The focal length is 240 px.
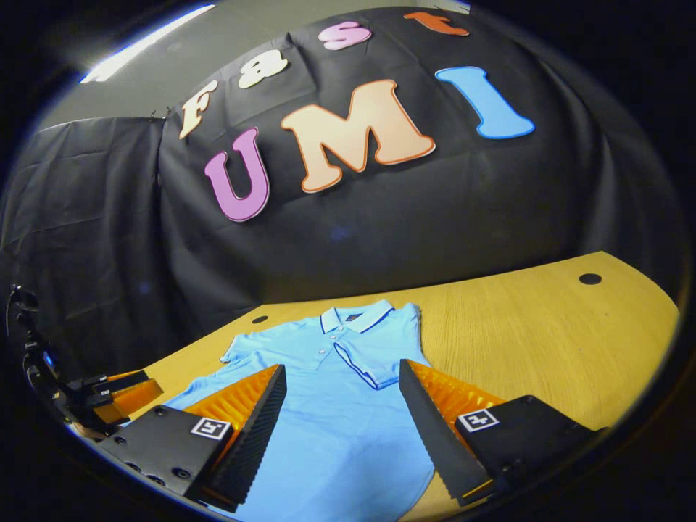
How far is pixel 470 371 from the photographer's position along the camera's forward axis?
0.23 m

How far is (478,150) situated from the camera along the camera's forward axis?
42.8 cm

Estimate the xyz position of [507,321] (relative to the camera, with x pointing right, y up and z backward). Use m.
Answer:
(0.257, -0.107, -0.294)

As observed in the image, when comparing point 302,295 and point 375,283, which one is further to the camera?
point 302,295

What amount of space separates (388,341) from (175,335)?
94.1 cm

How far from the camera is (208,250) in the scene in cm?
79.2

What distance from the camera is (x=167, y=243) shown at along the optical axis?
84.4 cm

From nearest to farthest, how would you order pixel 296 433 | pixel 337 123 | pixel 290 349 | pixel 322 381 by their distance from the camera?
1. pixel 296 433
2. pixel 322 381
3. pixel 290 349
4. pixel 337 123

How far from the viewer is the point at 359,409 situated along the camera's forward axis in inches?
8.54

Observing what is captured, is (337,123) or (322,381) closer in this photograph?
(322,381)

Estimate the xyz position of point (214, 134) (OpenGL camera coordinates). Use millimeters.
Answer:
(-501, 553, -643)

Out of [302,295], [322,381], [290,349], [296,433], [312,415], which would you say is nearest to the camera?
[296,433]

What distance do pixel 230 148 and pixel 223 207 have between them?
0.806 ft

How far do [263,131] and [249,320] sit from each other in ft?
2.25

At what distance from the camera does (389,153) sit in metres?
0.51

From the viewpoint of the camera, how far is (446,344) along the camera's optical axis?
0.30 m

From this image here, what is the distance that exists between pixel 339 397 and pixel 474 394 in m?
0.22

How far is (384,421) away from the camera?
18.9 centimetres

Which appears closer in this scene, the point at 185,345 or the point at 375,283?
the point at 375,283

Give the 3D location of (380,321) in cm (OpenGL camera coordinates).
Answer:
(6.6, -13.9, -45.2)

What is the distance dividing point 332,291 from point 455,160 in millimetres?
531

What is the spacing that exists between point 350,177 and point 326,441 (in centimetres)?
60.4

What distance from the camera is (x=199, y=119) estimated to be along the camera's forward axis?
64.8 cm
